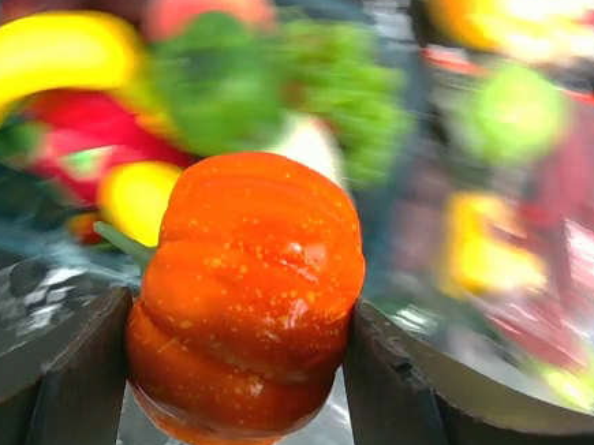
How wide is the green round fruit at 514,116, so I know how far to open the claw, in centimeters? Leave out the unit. 7.7
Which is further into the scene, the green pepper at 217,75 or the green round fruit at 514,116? green round fruit
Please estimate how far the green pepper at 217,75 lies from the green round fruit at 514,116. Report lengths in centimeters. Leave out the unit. 25.3
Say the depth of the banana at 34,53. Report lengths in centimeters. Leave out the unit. 28.8
